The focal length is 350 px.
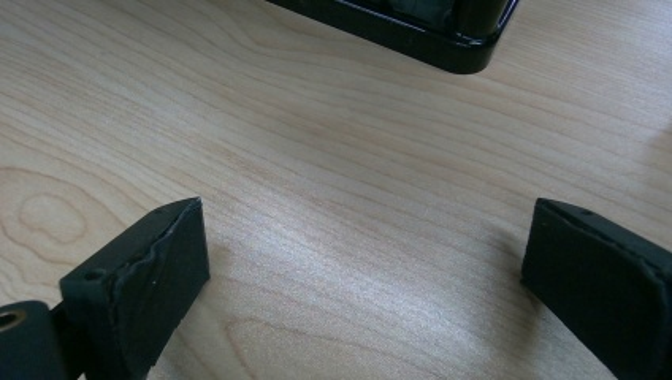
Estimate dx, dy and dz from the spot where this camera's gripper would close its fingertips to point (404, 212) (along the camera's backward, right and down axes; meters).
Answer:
(0.006, 0.013, 0.001)

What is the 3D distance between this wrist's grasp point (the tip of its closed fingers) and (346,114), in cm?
3.6

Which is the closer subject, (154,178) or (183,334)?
(183,334)

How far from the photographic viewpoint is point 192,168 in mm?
115

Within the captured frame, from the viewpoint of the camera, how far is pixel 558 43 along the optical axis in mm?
140

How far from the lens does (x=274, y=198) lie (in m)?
0.109

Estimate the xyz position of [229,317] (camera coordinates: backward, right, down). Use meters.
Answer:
(-0.093, -0.029, 0.035)

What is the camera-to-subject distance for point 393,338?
9.1 cm

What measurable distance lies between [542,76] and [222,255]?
13.3 centimetres

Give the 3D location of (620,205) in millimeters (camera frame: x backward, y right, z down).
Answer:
(-107, 89, 5)

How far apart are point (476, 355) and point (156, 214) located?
8.5 cm

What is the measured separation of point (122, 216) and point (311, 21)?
106mm

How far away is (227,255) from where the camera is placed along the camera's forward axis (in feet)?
0.332

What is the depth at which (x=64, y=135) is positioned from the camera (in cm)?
12.2

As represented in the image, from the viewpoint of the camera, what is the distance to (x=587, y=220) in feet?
0.229

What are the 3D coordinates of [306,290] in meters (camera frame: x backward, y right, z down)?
(-0.096, -0.008, 0.028)

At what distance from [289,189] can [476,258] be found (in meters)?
0.060

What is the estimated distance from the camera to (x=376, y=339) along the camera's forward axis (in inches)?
3.56

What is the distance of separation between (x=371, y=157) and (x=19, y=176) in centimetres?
11.8

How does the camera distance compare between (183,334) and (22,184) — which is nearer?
(183,334)

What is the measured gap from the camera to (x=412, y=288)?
3.79 inches

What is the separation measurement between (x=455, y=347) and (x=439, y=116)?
2.98 inches

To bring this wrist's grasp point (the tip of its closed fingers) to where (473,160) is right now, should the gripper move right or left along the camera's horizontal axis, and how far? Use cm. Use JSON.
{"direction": "right", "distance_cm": 3.7}

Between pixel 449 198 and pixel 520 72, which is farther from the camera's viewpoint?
pixel 520 72

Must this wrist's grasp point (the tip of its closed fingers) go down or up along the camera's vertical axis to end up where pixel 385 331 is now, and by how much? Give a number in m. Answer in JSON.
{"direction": "down", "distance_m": 0.031}
